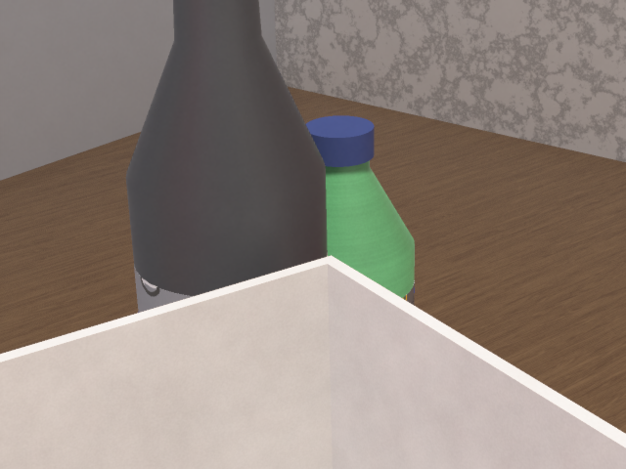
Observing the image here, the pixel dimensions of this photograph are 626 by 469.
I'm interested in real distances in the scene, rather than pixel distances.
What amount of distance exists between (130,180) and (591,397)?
1967 mm

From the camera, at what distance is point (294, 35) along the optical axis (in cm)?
414.1

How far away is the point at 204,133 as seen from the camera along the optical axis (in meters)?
0.421

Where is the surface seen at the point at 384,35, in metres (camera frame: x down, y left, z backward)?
(-0.647, -0.234, -3.880)

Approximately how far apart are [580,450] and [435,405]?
6.4cm

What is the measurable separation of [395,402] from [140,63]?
3453 millimetres

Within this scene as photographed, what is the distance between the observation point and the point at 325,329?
42.3cm

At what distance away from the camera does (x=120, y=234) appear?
306.9 cm

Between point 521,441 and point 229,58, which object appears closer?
point 521,441

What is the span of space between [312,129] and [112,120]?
3.287 metres

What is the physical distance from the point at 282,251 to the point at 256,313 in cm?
3.9

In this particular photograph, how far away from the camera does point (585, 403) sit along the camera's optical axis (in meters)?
2.267

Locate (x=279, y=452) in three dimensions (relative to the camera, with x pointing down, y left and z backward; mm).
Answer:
(79, 12, -430)

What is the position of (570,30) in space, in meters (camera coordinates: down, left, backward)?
(-0.586, -0.741, -3.429)

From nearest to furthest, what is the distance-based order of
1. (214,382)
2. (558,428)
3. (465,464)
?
(558,428), (465,464), (214,382)

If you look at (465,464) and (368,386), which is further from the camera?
(368,386)

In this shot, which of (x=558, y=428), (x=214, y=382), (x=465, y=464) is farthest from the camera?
(x=214, y=382)

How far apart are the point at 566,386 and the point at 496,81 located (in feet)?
5.037

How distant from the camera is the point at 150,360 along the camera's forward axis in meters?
0.385

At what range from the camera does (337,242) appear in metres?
0.507

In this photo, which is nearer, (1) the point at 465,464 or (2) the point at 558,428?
(2) the point at 558,428

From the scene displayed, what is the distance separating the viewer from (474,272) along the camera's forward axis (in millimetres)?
2806

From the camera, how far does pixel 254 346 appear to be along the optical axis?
40.7 cm
